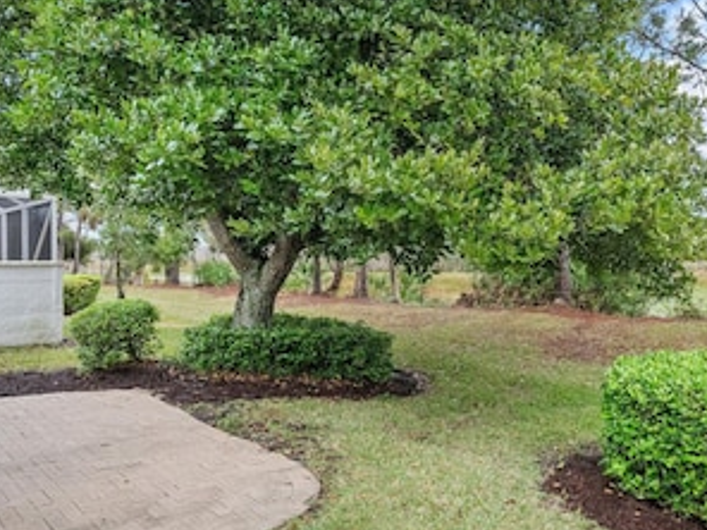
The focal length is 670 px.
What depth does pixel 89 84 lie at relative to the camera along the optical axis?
5.74 meters

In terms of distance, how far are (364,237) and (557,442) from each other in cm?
249

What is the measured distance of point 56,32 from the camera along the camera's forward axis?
18.1 ft

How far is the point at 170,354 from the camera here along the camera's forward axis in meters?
10.4

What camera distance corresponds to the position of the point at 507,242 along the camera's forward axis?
4762 millimetres

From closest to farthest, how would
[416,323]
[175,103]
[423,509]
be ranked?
[423,509]
[175,103]
[416,323]

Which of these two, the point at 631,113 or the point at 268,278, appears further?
the point at 268,278

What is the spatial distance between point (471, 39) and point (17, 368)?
772 centimetres

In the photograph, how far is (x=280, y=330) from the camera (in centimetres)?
792

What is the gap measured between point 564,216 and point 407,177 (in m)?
1.17

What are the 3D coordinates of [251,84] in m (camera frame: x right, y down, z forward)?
(-0.74, -1.40, 5.27)

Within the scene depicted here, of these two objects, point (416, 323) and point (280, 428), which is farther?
point (416, 323)

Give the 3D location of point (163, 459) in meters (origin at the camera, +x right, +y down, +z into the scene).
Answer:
(-1.36, 1.44, 5.25)

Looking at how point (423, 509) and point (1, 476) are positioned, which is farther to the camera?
point (1, 476)

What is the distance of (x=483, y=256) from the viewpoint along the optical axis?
16.0 feet

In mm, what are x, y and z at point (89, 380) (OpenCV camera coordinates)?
(-3045, 1358, 8487)

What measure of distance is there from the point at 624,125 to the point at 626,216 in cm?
111

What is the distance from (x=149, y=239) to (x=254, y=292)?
12.6m

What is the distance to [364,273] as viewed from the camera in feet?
69.5

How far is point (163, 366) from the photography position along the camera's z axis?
884 cm

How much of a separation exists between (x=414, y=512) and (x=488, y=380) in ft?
14.0

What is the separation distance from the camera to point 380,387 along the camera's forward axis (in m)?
7.63

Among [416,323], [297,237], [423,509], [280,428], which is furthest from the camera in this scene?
[416,323]
